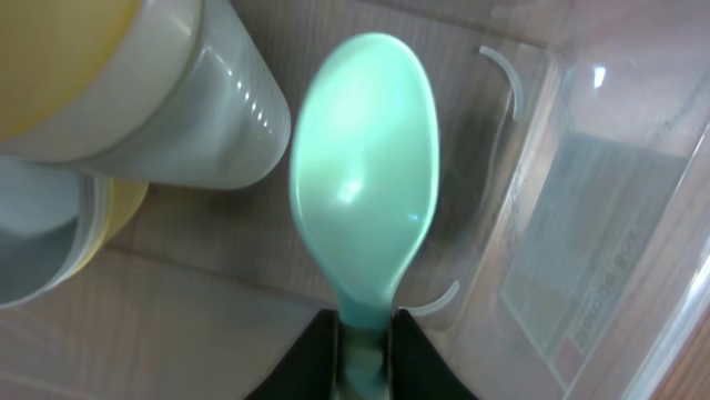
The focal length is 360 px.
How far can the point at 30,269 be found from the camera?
0.168 meters

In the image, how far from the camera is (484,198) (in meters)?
0.183

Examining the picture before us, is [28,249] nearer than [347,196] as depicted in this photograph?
No

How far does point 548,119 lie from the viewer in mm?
170

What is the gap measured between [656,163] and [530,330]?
0.106 meters

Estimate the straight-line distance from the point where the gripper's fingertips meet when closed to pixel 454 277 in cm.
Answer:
11.6

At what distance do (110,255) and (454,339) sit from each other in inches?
8.26

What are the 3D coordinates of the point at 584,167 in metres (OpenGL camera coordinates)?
(0.111, 0.016, -0.175)

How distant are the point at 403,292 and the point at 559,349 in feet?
0.289

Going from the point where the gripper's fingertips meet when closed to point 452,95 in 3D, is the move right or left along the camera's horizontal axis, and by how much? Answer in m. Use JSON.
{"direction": "right", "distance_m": 0.046}

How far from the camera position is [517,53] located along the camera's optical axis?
0.535ft

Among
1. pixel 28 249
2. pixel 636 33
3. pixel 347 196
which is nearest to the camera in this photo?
pixel 347 196

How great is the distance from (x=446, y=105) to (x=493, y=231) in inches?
2.75

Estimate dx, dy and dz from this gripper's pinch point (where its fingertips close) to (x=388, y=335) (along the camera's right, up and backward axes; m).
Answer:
(0.008, 0.004, 0.017)

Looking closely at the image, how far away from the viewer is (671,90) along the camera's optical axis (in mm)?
161

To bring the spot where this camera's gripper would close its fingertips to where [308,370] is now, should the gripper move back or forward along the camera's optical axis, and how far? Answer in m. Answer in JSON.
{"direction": "back", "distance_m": 0.030}

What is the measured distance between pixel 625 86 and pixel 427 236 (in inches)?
4.51

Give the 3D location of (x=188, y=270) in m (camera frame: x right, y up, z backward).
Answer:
(-0.100, -0.042, -0.212)

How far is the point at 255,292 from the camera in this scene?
0.696 ft

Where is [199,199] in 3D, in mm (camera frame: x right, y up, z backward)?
(-87, 0, -197)

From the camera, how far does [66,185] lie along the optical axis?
0.618 ft

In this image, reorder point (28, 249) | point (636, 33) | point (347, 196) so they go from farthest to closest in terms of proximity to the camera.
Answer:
point (28, 249) > point (636, 33) > point (347, 196)

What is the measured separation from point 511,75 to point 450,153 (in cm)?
4.5

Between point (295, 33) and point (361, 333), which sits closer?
point (361, 333)

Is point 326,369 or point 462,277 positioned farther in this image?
point 462,277

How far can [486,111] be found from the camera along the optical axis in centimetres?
17.2

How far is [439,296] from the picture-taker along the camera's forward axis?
20.2 cm
